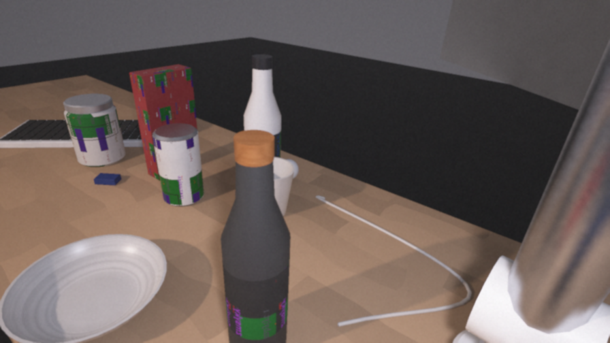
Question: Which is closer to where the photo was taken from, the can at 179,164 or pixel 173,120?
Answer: The can at 179,164

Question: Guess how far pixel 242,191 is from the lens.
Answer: About 269 millimetres

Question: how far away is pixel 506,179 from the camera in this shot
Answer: About 2088 millimetres

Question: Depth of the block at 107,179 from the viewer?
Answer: About 615 millimetres

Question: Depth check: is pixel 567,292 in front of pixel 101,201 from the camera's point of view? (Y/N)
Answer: Y

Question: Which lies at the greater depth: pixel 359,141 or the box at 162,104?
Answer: Pixel 359,141

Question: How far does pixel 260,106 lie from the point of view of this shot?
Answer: About 540 millimetres

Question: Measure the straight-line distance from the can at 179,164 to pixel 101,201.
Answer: About 161 millimetres

